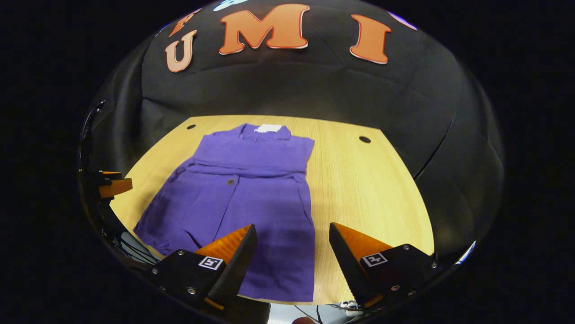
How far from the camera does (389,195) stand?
12.29 inches

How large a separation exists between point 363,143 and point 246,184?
47.3 cm

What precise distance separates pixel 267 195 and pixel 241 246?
0.20 metres

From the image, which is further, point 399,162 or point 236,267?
point 399,162

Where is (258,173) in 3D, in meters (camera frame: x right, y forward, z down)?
(-0.070, 0.334, 0.019)

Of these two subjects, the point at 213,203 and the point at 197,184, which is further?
the point at 197,184

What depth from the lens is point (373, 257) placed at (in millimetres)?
62

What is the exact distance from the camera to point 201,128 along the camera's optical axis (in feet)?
1.89

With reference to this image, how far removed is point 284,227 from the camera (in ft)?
0.78

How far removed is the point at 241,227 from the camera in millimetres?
230

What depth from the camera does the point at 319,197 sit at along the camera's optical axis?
0.31 m

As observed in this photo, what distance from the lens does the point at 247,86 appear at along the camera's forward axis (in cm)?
51.9

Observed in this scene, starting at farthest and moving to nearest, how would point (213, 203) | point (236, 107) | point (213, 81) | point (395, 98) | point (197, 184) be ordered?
point (236, 107) > point (213, 81) > point (395, 98) > point (197, 184) > point (213, 203)

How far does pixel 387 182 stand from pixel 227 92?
0.76 meters

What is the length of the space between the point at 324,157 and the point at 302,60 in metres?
0.42

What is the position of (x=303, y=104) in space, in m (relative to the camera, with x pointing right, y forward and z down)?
(0.065, 0.582, -0.308)

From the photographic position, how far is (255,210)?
10.38 inches

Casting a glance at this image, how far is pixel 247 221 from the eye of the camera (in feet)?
0.79

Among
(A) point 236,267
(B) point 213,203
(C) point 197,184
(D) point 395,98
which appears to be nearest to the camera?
(A) point 236,267

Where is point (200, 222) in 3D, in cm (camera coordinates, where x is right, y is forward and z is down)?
(-17.3, 22.2, 12.5)

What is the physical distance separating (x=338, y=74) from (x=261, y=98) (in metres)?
0.36

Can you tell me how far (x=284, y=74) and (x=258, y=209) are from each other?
1.772ft

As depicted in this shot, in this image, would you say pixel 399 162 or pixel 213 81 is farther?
pixel 213 81
